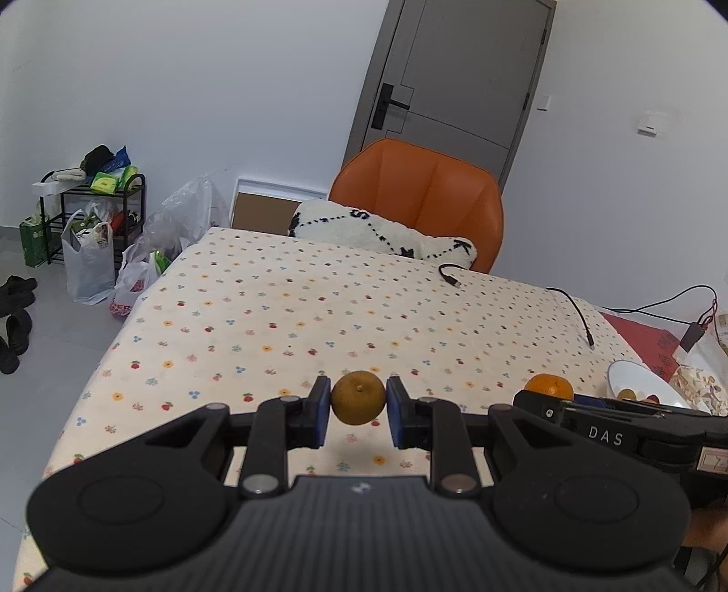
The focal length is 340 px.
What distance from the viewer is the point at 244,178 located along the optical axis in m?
1.52

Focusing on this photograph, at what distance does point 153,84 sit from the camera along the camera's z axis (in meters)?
1.15

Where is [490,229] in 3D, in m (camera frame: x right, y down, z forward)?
(0.338, -0.193, 0.819)

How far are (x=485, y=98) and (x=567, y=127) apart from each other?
1.508 ft

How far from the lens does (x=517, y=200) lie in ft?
5.15

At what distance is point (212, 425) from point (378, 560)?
0.06 metres

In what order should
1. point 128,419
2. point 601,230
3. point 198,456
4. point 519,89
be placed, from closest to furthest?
point 198,456 < point 128,419 < point 601,230 < point 519,89

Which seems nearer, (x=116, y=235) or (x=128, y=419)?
(x=128, y=419)

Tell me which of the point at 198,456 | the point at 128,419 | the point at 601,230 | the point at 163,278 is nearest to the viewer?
the point at 198,456

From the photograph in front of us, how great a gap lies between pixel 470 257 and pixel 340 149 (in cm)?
101.3

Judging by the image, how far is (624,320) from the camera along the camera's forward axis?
0.60 meters

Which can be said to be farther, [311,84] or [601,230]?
[311,84]

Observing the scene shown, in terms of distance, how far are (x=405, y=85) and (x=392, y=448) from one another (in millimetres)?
1633

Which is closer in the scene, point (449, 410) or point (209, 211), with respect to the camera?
point (449, 410)

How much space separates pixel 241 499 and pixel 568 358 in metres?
0.44

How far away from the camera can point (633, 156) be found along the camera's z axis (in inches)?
33.36

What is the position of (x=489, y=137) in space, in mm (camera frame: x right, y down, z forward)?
(683, -883, 1543)

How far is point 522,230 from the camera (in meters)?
1.52

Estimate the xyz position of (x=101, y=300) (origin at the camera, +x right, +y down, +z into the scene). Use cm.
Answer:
(-122.2, -1.6, 125.7)

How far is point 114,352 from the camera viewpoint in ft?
0.67

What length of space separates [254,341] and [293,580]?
9.53 inches

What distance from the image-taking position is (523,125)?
1504mm

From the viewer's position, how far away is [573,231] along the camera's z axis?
1.18m
